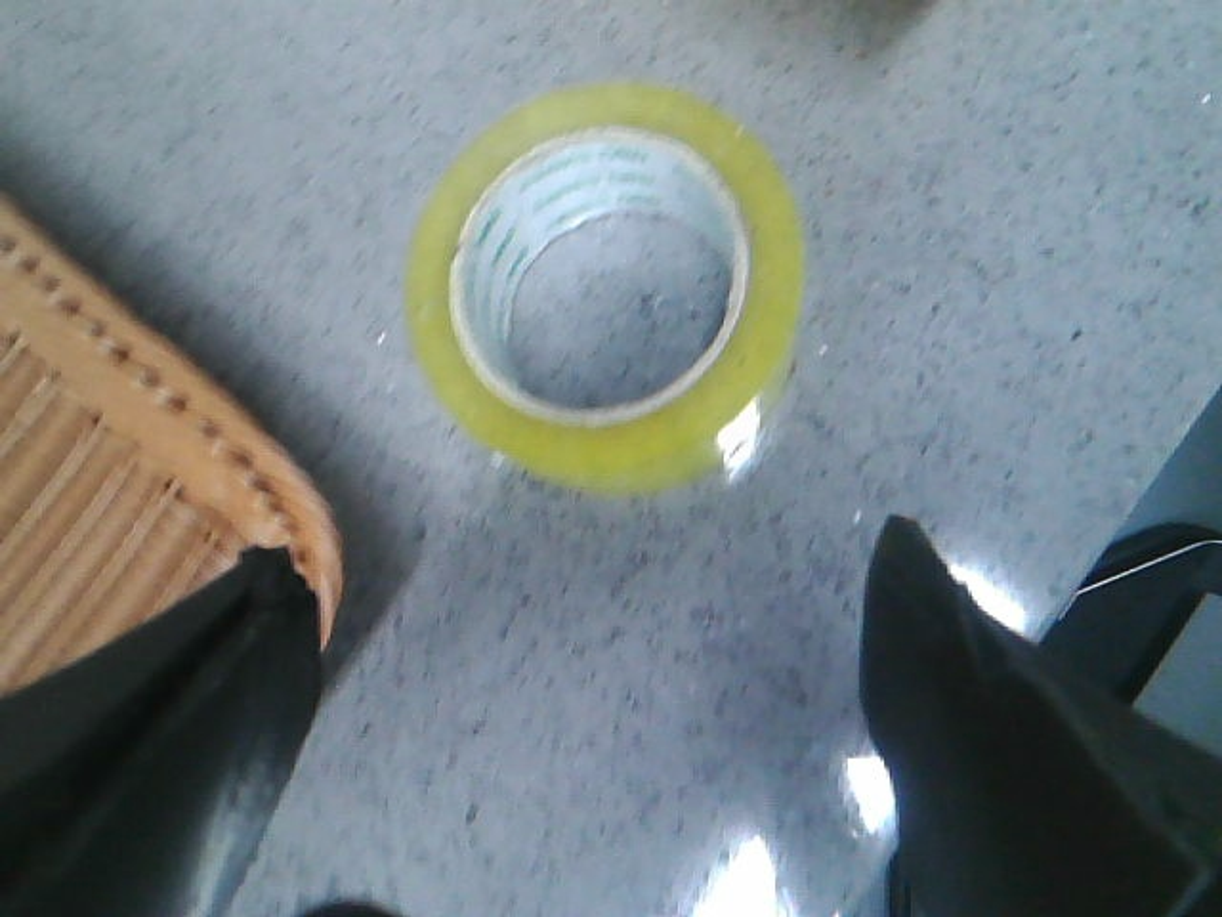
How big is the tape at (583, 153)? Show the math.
True size ≈ 11.5 cm
Edges: (604, 85), (604, 490)
Size in the image = 490 − 85 = 405 px
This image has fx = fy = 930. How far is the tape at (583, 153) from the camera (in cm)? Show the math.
Depth = focal length × true size ÷ size in the image = 930 × 11.5 ÷ 405 = 26.4 cm
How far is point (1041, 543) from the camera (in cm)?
26.4
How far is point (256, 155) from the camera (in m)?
0.34
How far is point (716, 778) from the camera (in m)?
0.27
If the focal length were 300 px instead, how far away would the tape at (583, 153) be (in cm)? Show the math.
Depth = focal length × true size ÷ size in the image = 300 × 11.5 ÷ 405 = 8.5 cm
